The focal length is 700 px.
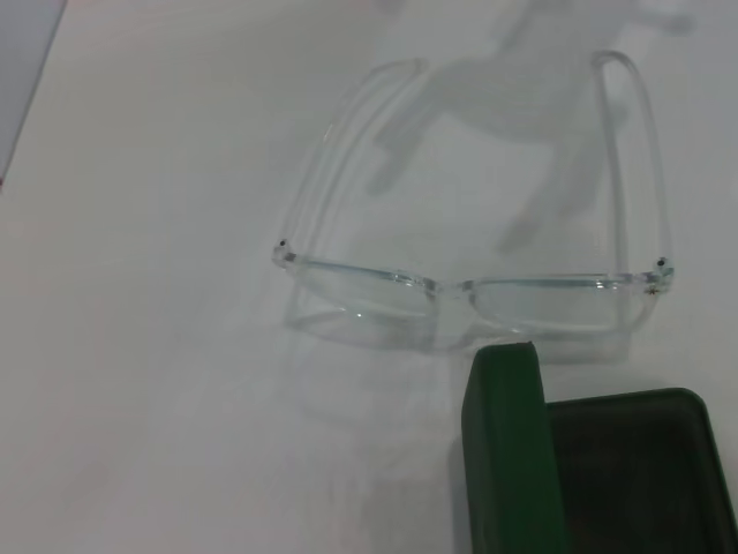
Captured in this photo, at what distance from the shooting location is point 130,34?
0.451 metres

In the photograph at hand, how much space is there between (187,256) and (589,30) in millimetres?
222

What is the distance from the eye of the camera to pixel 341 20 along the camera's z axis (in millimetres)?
393

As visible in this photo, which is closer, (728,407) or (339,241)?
(728,407)

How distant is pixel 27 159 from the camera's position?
0.427 meters

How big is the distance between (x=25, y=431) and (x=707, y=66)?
350 mm

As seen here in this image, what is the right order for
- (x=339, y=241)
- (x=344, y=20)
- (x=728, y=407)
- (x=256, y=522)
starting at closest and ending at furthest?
(x=728, y=407), (x=256, y=522), (x=339, y=241), (x=344, y=20)

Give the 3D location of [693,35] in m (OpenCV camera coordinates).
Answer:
(0.146, -0.108, 0.311)

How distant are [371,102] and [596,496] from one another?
217 mm

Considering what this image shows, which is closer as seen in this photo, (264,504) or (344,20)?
(264,504)

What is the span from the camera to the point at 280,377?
12.01 inches

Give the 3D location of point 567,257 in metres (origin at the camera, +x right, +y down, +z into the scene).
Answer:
(0.083, -0.009, 0.285)

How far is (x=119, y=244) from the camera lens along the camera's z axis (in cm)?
37.4

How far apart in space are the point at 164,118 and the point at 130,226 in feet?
0.236

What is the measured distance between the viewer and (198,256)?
351mm

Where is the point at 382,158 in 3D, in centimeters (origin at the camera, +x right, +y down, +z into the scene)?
(1.0, -5.9, 34.0)

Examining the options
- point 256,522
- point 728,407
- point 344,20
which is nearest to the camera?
point 728,407

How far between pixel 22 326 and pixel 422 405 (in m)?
0.223

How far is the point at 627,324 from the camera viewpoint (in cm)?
26.4

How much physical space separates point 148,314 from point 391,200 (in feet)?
0.432

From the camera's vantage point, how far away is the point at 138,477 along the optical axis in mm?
307

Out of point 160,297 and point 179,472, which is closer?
point 179,472

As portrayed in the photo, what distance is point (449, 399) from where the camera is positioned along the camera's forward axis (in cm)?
27.5
